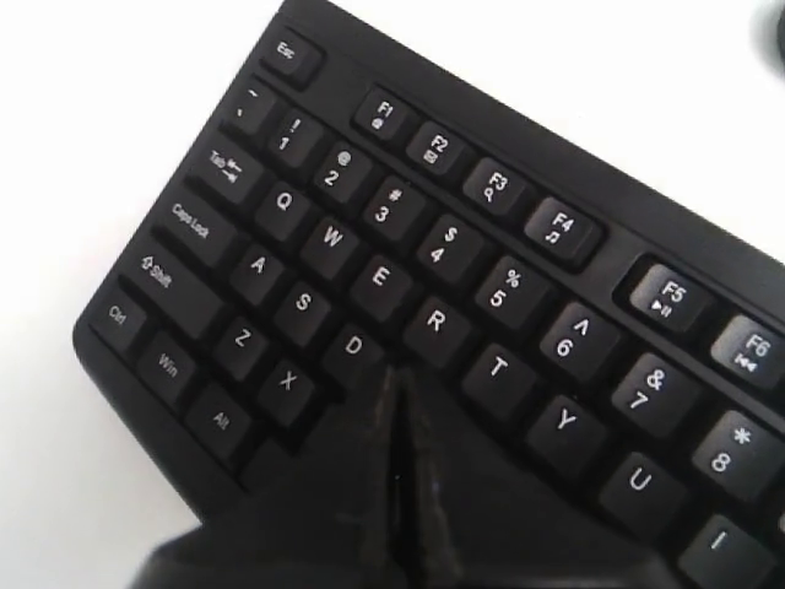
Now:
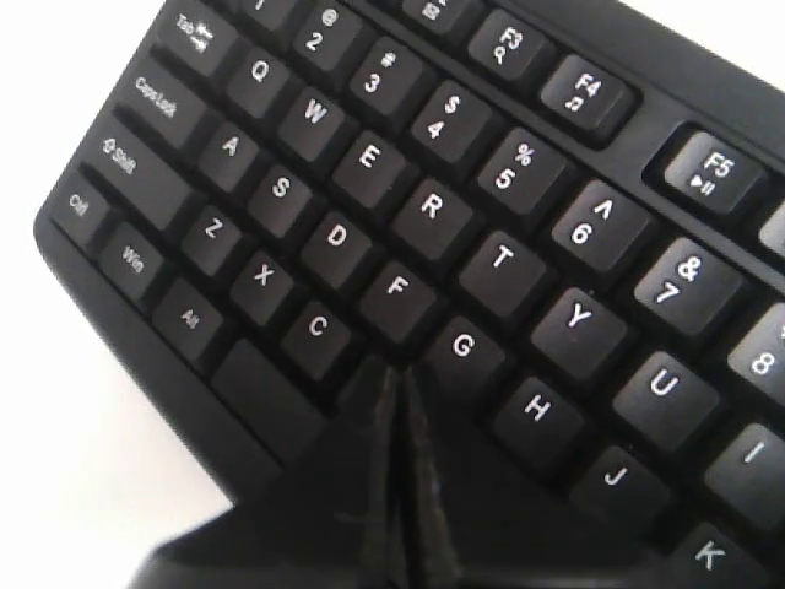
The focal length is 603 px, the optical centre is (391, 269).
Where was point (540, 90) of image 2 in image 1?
[523, 224]
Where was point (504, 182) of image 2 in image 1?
[497, 301]
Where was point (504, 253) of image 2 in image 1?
[500, 363]
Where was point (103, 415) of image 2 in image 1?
[134, 507]
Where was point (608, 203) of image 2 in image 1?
[585, 321]
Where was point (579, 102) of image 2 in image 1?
[556, 236]
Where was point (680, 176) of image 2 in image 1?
[643, 300]
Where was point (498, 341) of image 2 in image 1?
[497, 441]
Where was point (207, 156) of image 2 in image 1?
[237, 273]
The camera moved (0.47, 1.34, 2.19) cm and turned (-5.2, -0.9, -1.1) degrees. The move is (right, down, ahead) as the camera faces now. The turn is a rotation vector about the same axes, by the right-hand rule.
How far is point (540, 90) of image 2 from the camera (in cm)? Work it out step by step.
Same point in image 1: (523, 224)
Lens distortion: small
With the camera's turn undone = (523, 224) rotated by (5.2, 0.9, 1.1) degrees = (536, 171)
Parallax in y = 171 - 90 = 81 px
Pixels from centre = 171 - 269 = -98 px
Depth = (focal length · move down - pixels from centre · move ahead) / parallax = (603 · 1.34 - (-98) · 2.19) / 81 = (808.02 - (-214.62)) / 81 = 1022.64 / 81 = 12.6 cm
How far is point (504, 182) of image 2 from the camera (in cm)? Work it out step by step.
Same point in image 1: (497, 301)
Lens distortion: small
With the camera's turn undone = (497, 301) rotated by (5.2, 0.9, 1.1) degrees = (507, 248)
Parallax in y = 248 - 182 = 66 px
Pixels from centre = 248 - 269 = -21 px
Depth = (focal length · move down - pixels from centre · move ahead) / parallax = (603 · 1.34 - (-21) · 2.19) / 66 = (808.02 - (-45.99)) / 66 = 854.01 / 66 = 12.9 cm
